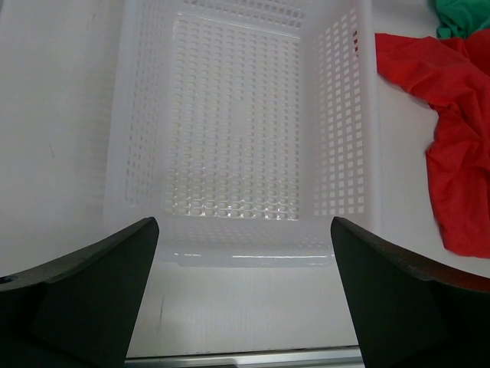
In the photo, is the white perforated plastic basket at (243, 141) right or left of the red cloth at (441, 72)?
left
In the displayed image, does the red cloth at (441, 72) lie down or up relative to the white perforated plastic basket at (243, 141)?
up
